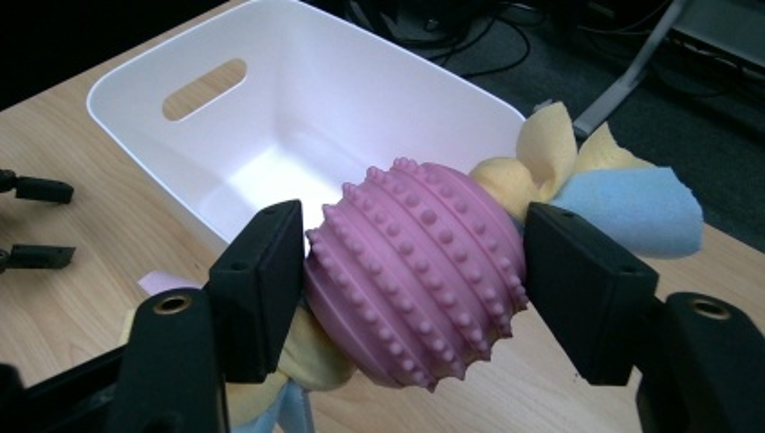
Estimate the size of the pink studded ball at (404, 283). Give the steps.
Physical size: about 4.8 cm
Endpoints: (341, 347), (490, 198)
Apparent size = sqrt((490 - 341)^2 + (347 - 198)^2) = 211 px
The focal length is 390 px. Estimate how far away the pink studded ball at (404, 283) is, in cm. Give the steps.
Depth = focal length * physical size / apparent size = 390 * 4.8 / 211 = 8.9 cm
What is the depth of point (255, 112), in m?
0.376
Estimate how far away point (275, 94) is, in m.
0.381
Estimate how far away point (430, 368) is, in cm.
8.7
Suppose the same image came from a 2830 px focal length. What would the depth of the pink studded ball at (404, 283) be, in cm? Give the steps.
Depth = focal length * physical size / apparent size = 2830 * 4.8 / 211 = 64.4 cm
